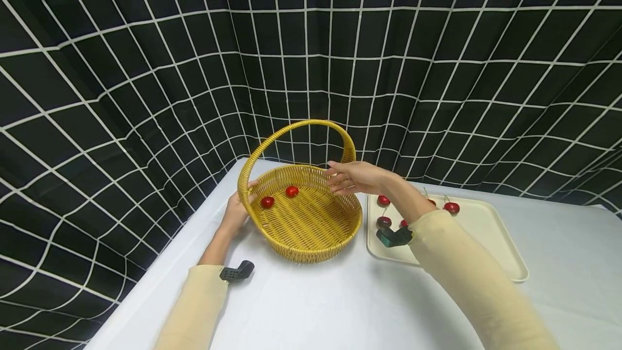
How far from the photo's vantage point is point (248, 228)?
537 mm

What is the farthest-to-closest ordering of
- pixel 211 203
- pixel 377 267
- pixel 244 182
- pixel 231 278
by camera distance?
pixel 211 203, pixel 377 267, pixel 231 278, pixel 244 182

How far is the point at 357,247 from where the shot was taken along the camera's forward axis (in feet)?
1.63

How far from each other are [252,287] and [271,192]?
250mm

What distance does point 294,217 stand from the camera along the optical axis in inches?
21.97

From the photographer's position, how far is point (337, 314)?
1.293ft

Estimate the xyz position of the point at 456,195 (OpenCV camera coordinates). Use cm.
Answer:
(37.8, 5.8, 58.0)

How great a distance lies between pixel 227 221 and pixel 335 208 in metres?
0.26

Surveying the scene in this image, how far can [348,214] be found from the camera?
553 mm

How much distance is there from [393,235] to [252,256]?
11.56 inches

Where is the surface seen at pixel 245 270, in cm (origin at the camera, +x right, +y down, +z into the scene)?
(-11.1, 19.5, 42.6)

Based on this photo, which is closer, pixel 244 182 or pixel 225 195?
pixel 244 182

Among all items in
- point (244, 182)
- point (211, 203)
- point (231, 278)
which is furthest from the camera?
point (211, 203)

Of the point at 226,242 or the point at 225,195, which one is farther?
the point at 225,195

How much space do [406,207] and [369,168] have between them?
3.79 inches

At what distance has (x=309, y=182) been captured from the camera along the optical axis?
62.6cm

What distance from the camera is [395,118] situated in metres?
0.55

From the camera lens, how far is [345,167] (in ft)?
1.43

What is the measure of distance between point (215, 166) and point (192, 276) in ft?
1.32

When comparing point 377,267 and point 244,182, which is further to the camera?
point 377,267

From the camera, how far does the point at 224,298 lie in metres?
0.39

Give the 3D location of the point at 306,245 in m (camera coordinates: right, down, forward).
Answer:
(0.002, 0.168, 0.496)

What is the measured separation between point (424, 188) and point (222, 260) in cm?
50.7
